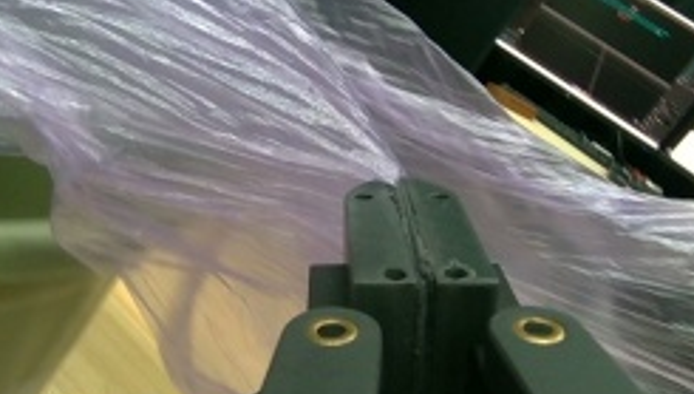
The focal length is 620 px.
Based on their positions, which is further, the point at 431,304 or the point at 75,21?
the point at 75,21

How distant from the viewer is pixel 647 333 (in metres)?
0.127

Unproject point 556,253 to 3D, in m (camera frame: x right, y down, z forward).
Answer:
(0.048, 0.013, 0.143)

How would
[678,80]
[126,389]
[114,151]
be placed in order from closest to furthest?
[114,151]
[126,389]
[678,80]

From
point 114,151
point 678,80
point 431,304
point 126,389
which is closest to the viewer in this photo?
point 431,304

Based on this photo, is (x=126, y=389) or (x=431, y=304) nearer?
(x=431, y=304)

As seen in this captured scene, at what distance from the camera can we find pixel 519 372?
0.204ft

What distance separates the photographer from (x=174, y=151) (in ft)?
0.415

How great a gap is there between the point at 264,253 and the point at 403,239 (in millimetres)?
57

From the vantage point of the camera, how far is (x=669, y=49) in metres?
1.759

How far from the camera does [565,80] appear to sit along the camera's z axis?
6.074 feet

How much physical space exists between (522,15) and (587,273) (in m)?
1.860

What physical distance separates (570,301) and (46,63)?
12.1 cm

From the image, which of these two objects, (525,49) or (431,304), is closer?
(431,304)

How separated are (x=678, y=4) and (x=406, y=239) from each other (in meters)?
2.177

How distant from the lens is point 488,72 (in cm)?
188.4

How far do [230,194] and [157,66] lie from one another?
0.032m

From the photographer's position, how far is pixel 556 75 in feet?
6.087

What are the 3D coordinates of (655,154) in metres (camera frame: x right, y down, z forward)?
(0.898, -0.124, 1.791)

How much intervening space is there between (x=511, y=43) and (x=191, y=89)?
1.864 meters

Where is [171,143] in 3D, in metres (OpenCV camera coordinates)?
(-0.036, -0.011, 0.126)

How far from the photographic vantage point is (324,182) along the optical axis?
0.135 m

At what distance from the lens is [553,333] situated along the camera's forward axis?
70 mm
